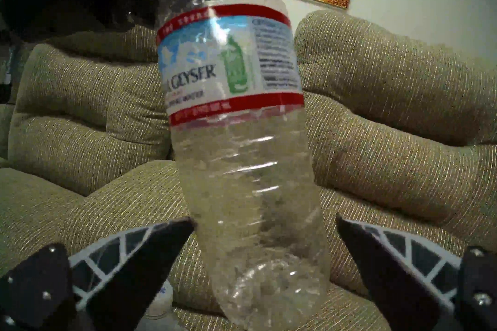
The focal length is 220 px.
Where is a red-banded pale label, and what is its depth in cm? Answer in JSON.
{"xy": [227, 58], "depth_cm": 7.9}
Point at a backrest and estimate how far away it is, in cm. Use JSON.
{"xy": [90, 120], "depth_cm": 59.3}
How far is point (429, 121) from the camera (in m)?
0.500
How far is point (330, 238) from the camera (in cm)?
51.6
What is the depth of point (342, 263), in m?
0.500
